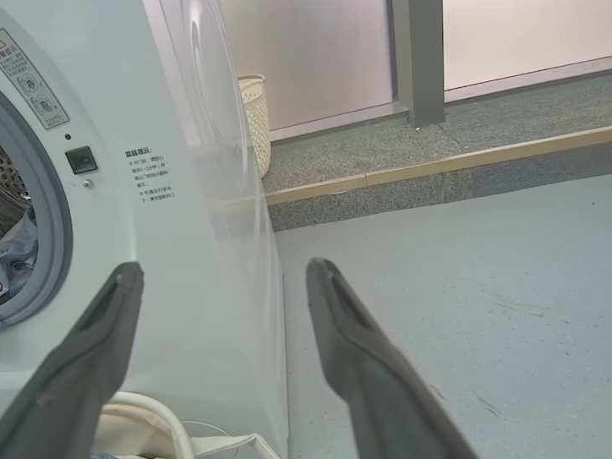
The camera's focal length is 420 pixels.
Please report the distance between the lens and the washing machine at (x=100, y=12).
Answer:
0.263 m
Please report the distance between the lens and pixel (x=247, y=40).
Answer:
1.224 m
Please report the distance between the lens and pixel (x=581, y=327).
Answer:
0.734 m
Please report the distance between the lens and pixel (x=69, y=3).
Answer:
0.258 m
Please report the distance between the lens and pixel (x=312, y=144).
Answer:
1.285 m
Please report the distance between the lens and pixel (x=95, y=248).
Answer:
0.382 m
How far are pixel (x=95, y=248) and pixel (x=312, y=144) from each other?
Answer:
0.970 m
